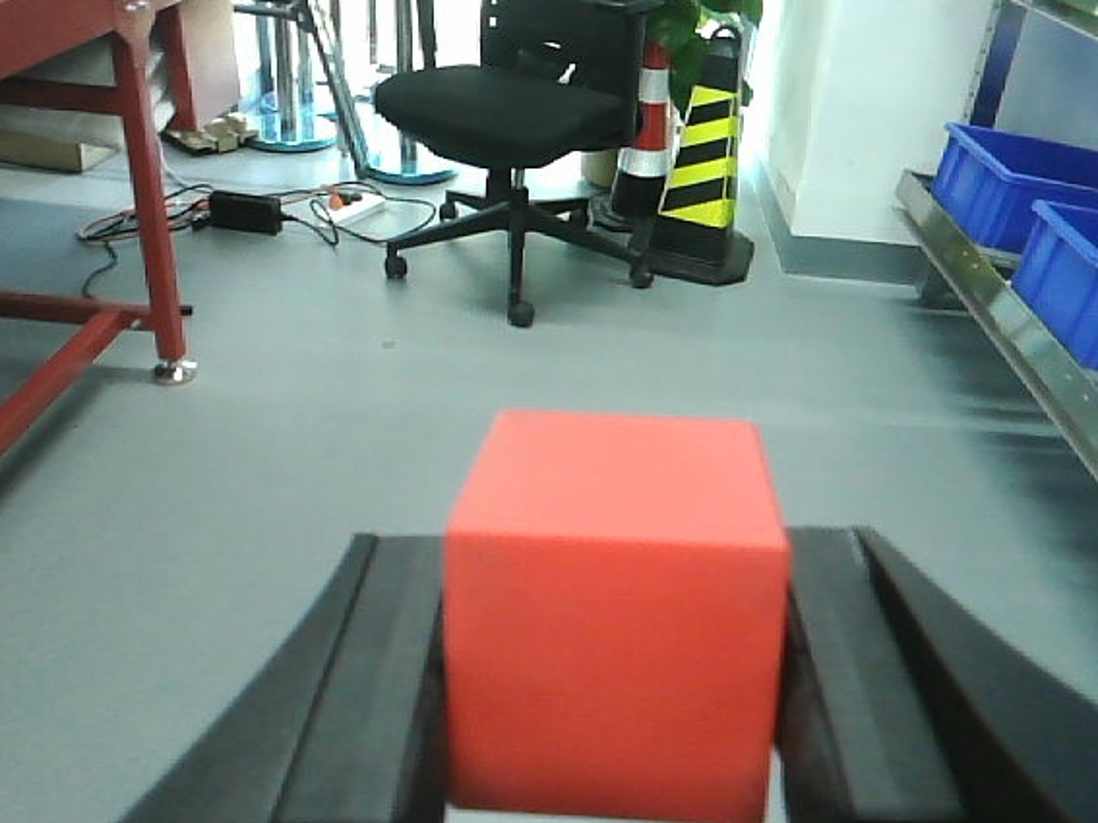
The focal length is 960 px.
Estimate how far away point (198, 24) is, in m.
1.86
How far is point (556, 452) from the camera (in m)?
0.10
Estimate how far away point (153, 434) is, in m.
1.73
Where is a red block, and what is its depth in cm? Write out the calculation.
Pixel: (616, 583)
Edge pixels: (446, 607), (782, 625)
Size in the image = sqrt((782 - 446)^2 + (625 - 607)^2) = 336 px
True size: about 3.1 cm
Depth = focal length * true size / size in the image = 960 * 3.1 / 336 = 8.9 cm
